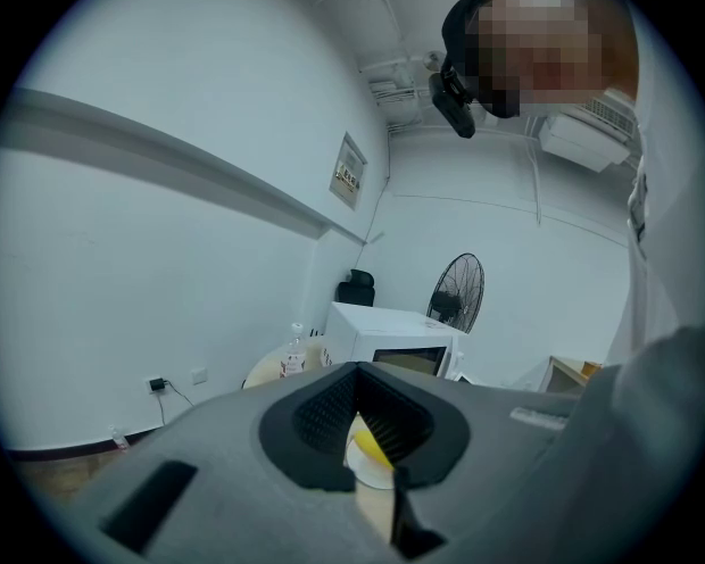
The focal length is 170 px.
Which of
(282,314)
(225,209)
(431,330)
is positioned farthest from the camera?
(282,314)

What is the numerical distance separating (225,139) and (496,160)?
2.397 m

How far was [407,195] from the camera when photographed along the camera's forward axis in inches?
70.24

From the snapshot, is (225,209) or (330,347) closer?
(330,347)

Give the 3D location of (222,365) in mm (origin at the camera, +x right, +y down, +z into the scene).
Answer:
(-798, 516, 848)

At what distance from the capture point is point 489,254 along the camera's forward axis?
140.6 cm

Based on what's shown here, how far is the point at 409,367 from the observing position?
1.460ft

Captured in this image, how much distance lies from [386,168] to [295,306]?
193.1 cm

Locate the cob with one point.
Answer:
(370, 442)

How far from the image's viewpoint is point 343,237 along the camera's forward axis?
1.557 m

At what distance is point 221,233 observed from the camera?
74.1cm

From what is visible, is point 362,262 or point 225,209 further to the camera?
point 362,262

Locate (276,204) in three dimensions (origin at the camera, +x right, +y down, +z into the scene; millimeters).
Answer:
(-481, -495, 985)

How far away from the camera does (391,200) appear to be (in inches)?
73.43

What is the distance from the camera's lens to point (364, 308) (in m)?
0.650

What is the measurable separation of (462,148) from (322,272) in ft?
6.922

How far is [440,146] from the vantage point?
1.585 metres

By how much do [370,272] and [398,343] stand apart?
151.4cm
